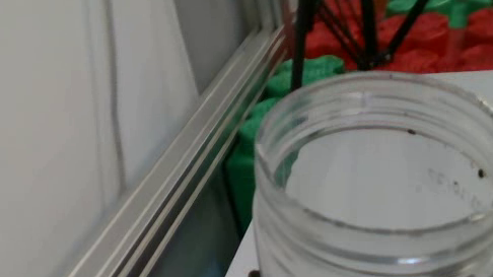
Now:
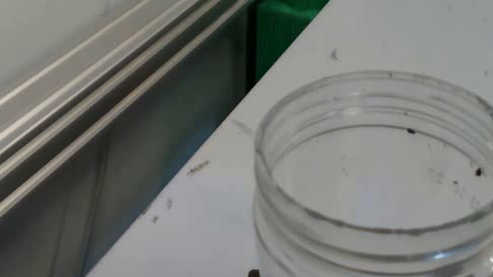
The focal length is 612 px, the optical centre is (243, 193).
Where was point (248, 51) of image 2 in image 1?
[228, 196]
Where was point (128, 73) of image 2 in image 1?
[133, 262]
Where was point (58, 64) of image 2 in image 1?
[76, 272]
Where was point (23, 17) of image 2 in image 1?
[40, 242]
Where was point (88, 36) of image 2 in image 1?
[94, 238]
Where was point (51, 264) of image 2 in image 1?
out of view
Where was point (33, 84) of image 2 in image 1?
out of view
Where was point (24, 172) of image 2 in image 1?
out of view
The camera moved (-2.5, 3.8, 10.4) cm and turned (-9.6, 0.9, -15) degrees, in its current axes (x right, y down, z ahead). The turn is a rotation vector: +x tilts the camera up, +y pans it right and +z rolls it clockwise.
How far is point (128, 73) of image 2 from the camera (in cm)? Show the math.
Match in image 1: (133, 262)
Lens distortion: small
Without the rotation = (133, 262) rotated by (9.6, -0.9, 15) degrees = (122, 128)
Shift in y = 128 − 73 = 55 px
Pixels from centre = 128 − 193 = -65 px
Depth = (focal length × move down − pixels from centre × move ahead) / shift = (612 × 3.8 − (-65) × 10.4) / 55 = (2325.6 − (-676)) / 55 = 3001.6 / 55 = 54.6 cm
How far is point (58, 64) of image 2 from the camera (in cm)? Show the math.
Match in image 1: (76, 272)
Lens distortion: small
Without the rotation = (76, 272) rotated by (9.6, -0.9, 15) degrees = (65, 123)
Shift in y = 123 − 64 = 59 px
Pixels from centre = 123 − 193 = -70 px
Depth = (focal length × move down − pixels from centre × move ahead) / shift = (612 × 3.8 − (-70) × 10.4) / 59 = (2325.6 − (-728)) / 59 = 3053.6 / 59 = 51.8 cm
